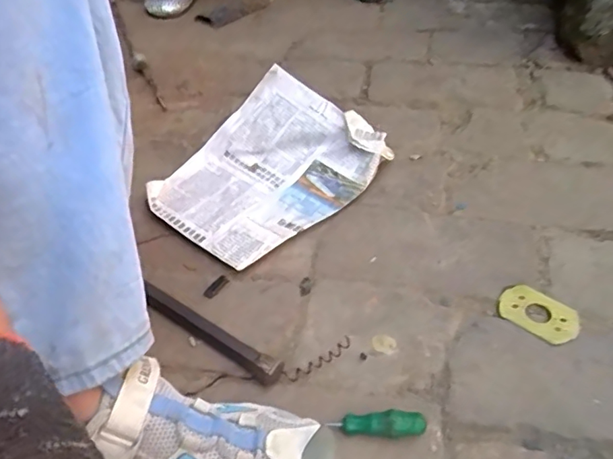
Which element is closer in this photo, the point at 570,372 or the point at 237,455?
the point at 237,455

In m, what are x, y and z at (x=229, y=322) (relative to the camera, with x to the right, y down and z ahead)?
(-0.078, 0.095, 0.533)

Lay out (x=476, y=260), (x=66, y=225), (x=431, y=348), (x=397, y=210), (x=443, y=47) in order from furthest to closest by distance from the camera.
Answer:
(x=443, y=47) → (x=397, y=210) → (x=476, y=260) → (x=431, y=348) → (x=66, y=225)

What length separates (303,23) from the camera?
102.0cm

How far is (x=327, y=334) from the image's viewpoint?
1.709ft

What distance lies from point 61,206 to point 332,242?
1.057 feet

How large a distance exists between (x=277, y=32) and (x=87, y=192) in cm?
75.6

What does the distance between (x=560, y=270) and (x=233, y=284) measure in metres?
0.35

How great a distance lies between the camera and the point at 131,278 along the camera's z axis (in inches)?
14.69

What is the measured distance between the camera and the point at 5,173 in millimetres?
320

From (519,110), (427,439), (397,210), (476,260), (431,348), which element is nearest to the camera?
(427,439)

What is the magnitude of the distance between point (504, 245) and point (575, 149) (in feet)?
0.66

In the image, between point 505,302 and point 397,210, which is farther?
point 397,210

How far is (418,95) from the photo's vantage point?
0.81 m

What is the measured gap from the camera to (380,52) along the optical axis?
0.90 metres

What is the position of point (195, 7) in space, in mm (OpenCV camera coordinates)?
(-229, -457, 1079)

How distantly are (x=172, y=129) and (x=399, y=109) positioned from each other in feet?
1.13

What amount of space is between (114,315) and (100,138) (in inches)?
4.77

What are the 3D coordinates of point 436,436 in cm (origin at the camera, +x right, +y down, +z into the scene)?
(11.1, 17.6, 44.7)

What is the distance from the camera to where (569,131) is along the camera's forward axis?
0.69m

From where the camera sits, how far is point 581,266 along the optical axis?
1.807 ft

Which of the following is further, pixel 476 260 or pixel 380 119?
pixel 380 119

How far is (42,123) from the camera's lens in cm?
32.4
